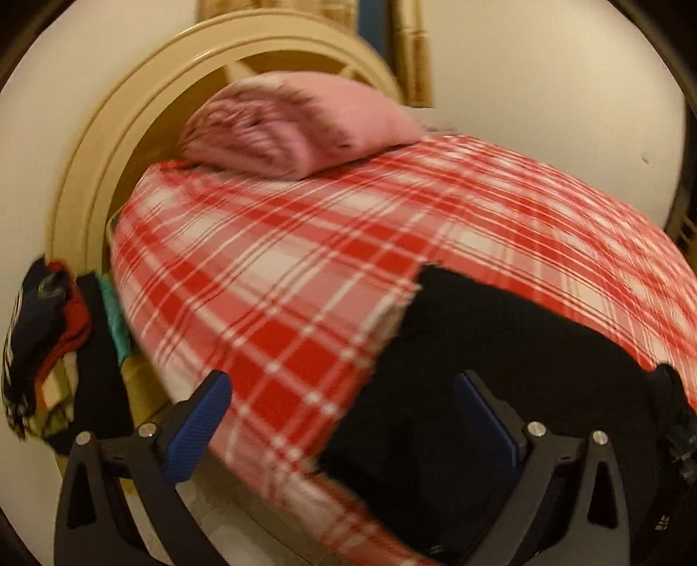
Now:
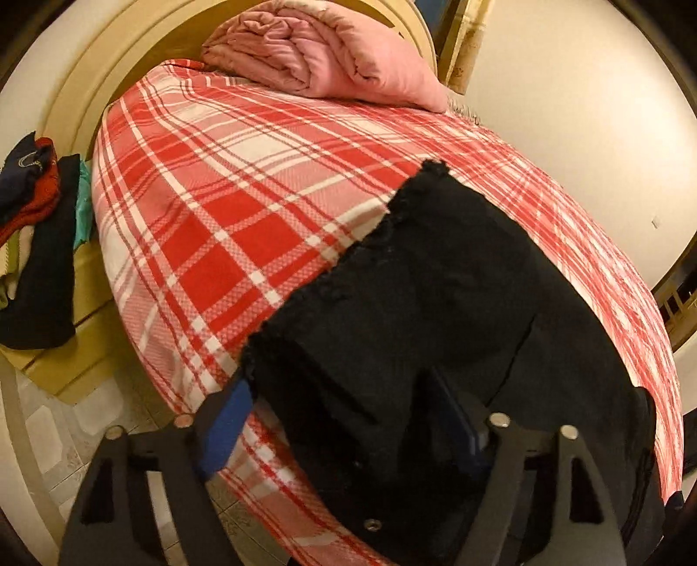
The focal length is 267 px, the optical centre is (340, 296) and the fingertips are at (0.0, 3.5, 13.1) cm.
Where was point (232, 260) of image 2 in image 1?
[289, 387]
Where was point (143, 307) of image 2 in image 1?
[222, 430]
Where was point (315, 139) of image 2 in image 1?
[319, 238]
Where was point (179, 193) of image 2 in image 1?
[221, 330]
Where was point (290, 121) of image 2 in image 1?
[290, 222]
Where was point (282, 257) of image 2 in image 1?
[328, 374]
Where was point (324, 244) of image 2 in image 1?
[357, 354]
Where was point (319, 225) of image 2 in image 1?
[347, 338]
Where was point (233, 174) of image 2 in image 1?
[260, 301]
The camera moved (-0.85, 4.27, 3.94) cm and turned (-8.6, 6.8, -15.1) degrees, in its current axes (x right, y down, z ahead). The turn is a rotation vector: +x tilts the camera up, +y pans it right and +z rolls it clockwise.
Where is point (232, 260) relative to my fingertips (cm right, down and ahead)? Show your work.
Match in image 1: (289, 387)
Lens distortion: too large to triangulate
Depth: about 13.8 cm
Right of the camera: about -6.0 cm
Down from the camera: about -2.0 cm
Offset = (right, down, depth) - fingertips = (-6.0, -2.0, 13.8) - (0.0, 3.5, 13.1) = (-6.0, -5.5, 0.7) cm
Between the fingers? no
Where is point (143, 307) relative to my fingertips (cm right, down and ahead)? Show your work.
Match in image 1: (222, 430)
Lens distortion: too large to triangulate
Depth: about 13.8 cm
Right of the camera: about -12.8 cm
Down from the camera: about 0.7 cm
Offset = (right, down, depth) - fingertips = (-12.8, 0.7, 13.8) - (0.0, 3.5, 13.1) = (-12.8, -2.8, 0.7) cm
Between the fingers? no
